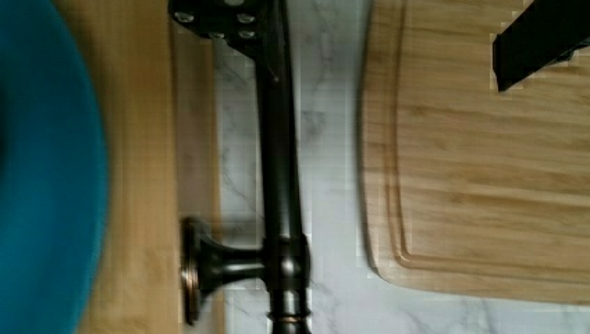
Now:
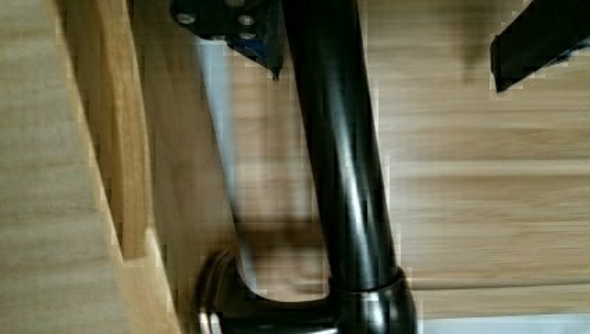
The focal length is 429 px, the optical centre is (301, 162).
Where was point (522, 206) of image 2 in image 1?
[554, 219]
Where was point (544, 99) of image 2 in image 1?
[568, 150]
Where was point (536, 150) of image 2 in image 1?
[563, 182]
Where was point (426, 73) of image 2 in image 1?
[495, 125]
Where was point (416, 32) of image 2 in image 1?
[490, 100]
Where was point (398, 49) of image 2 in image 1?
[479, 108]
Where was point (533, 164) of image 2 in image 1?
[561, 191]
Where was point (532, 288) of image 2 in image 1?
[561, 279]
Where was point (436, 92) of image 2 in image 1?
[501, 137]
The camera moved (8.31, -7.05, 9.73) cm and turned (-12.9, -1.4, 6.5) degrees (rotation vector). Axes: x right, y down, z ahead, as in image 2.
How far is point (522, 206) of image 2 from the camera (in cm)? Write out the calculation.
In image 1: (554, 219)
Lens distortion: small
Without the rotation = (554, 219) rotated by (12.9, 1.4, -6.5) degrees = (569, 92)
Parallax in y = 92 − 206 = -114 px
Pixels from centre = 92 − 162 = -70 px
Depth = (focal length × move down − pixels from centre × move ahead) / parallax = (429 × (-7.05) − (-70) × 9.73) / (-114) = (-3024.45 − (-681.1)) / (-114) = -2343.35 / (-114) = 20.6 cm
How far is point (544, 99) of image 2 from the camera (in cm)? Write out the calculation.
In image 1: (568, 150)
Lens distortion: small
Without the rotation = (568, 150) rotated by (12.9, 1.4, -6.5) degrees = (585, 17)
Parallax in y = 17 − 99 = -82 px
Pixels from centre = 17 − 162 = -145 px
Depth = (focal length × move down − pixels from centre × move ahead) / parallax = (429 × (-7.05) − (-145) × 9.73) / (-82) = (-3024.45 − (-1410.85)) / (-82) = -1613.6 / (-82) = 19.7 cm
